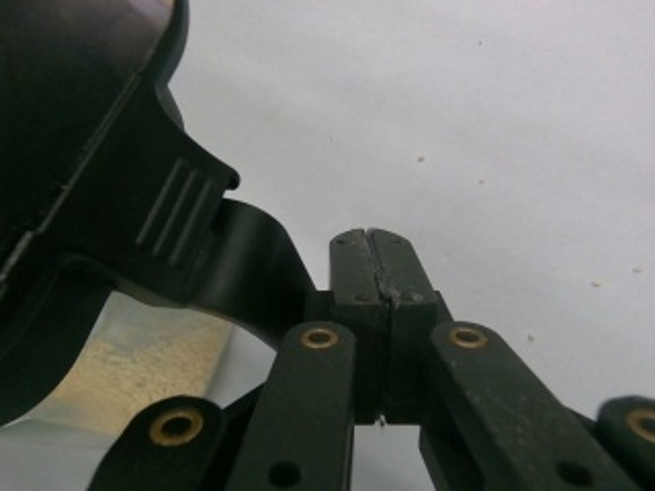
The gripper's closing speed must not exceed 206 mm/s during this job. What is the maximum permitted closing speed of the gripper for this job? 206 mm/s
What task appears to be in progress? The gripper appears to be handling a black object by its handle, possibly to scoop or pour grainy material.
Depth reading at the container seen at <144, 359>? 14 centimeters or so.
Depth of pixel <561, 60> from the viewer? About 17 centimeters from the camera.
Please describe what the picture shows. A dark gripper with brass-coloured fittings is at the handle of a black object above a white surface scattered with small crumbs, with pale, grainy material in a translucent holder at the lower left.
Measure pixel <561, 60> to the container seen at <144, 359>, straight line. That's roughly 19 centimeters.
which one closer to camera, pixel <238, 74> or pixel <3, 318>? Closer: pixel <3, 318>
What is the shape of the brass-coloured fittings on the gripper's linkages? Round, ring-shaped
